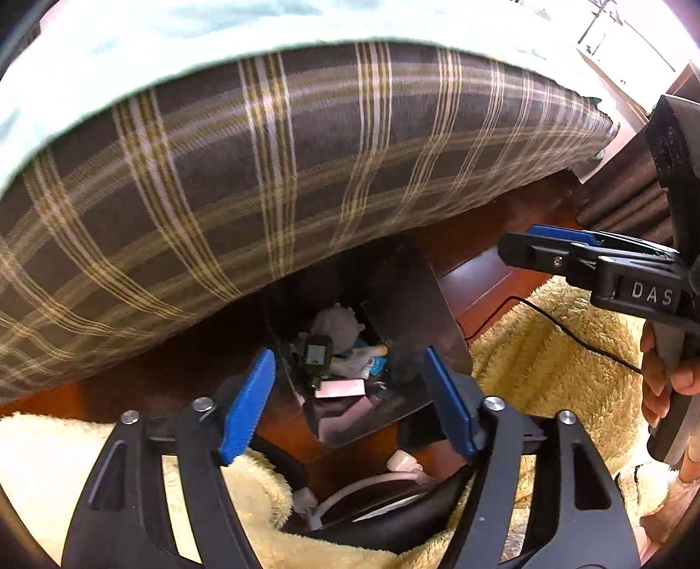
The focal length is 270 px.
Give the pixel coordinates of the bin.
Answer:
(419,306)

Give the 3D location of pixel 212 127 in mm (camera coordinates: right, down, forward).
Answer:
(-40, -44, 61)

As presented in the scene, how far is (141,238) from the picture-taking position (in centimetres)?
7.3

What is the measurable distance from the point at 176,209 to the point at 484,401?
0.121 metres

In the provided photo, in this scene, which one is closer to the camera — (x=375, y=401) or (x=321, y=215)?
(x=321, y=215)

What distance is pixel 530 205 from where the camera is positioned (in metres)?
0.816

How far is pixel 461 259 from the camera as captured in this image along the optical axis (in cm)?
63.1

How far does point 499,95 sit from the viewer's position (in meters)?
0.102

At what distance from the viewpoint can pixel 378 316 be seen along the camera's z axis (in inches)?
17.68

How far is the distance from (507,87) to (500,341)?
0.890 feet

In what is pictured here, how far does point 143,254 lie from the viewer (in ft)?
0.256

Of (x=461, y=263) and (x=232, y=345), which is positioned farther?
(x=461, y=263)

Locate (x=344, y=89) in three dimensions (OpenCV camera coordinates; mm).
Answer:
(-2, -63, 73)

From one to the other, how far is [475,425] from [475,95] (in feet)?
0.457

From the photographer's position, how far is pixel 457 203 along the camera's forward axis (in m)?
0.201

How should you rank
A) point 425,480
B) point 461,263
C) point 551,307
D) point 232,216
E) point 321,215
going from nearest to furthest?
1. point 232,216
2. point 321,215
3. point 551,307
4. point 425,480
5. point 461,263

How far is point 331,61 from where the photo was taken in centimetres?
6.4

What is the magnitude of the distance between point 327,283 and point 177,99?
385 millimetres
